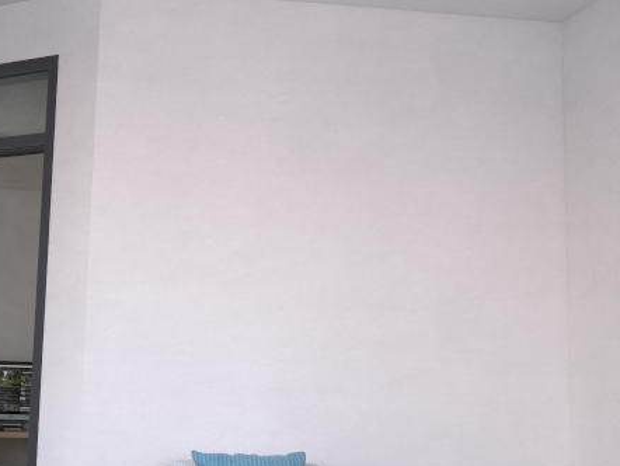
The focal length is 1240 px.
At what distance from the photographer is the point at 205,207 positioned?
18.8 ft

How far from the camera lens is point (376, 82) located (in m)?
5.99

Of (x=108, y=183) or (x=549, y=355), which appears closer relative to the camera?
(x=108, y=183)

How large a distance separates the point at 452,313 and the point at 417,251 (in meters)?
0.33

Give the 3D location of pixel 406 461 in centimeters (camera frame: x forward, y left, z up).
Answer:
(583, -43, -104)

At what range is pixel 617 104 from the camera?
5679 mm

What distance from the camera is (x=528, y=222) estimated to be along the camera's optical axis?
20.0 feet

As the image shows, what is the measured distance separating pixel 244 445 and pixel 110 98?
1.69 m

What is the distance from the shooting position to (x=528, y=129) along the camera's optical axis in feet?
20.2

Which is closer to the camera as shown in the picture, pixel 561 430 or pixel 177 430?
pixel 177 430

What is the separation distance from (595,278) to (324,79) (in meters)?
1.54

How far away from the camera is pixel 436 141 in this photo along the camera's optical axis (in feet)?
19.8

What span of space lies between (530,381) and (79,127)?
2429 millimetres

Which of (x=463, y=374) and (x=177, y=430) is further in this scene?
(x=463, y=374)

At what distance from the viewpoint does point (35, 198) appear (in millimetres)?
10298

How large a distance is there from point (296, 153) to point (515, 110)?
113 centimetres

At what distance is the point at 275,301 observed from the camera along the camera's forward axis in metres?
5.75

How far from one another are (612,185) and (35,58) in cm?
274

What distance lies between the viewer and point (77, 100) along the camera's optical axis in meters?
5.70

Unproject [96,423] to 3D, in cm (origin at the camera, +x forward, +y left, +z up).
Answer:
(549, 94, -84)

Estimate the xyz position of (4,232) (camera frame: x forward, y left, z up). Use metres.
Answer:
(10.21, 2.54, 0.00)
